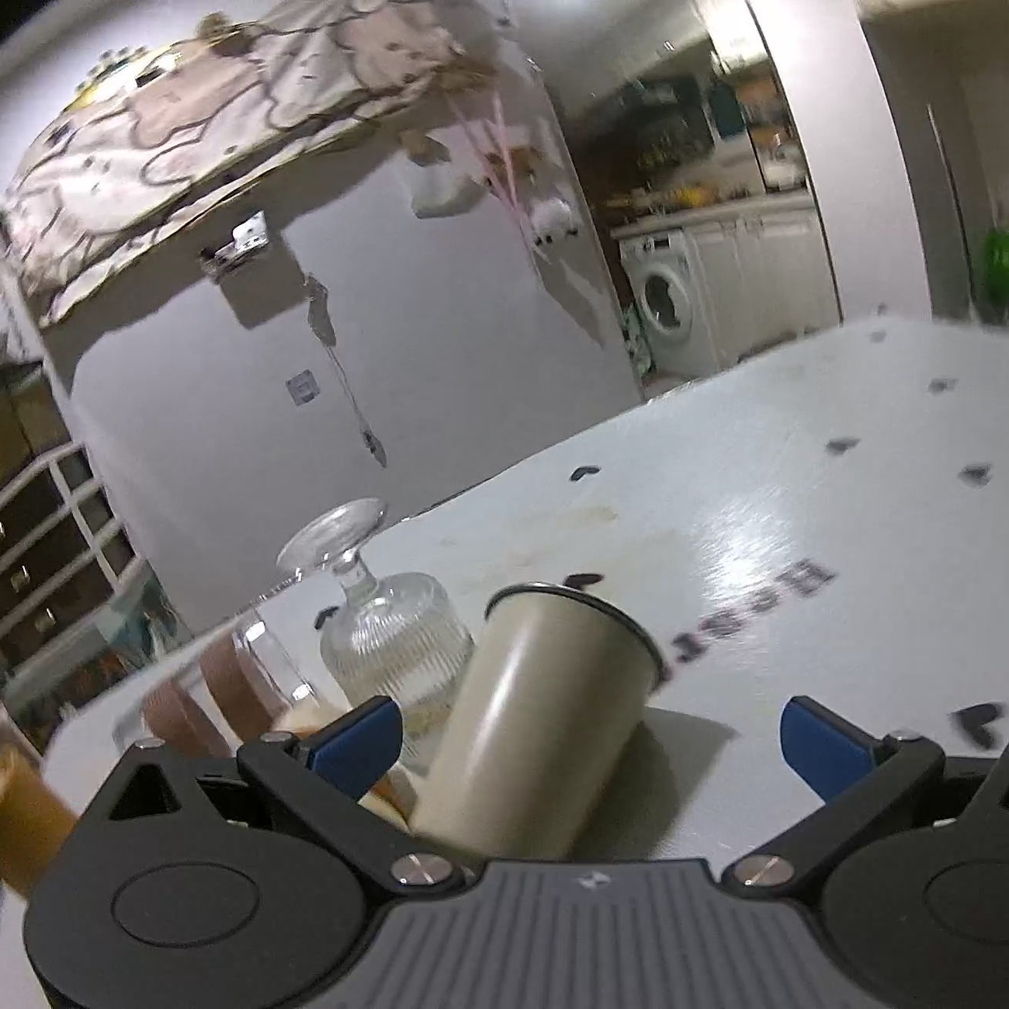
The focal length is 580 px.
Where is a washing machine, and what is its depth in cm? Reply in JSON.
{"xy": [660, 261], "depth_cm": 263.5}
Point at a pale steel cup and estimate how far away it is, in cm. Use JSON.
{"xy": [561, 677], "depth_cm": 20.9}
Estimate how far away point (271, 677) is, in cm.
29.9
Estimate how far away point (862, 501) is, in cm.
34.8
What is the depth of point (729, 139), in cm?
226.1
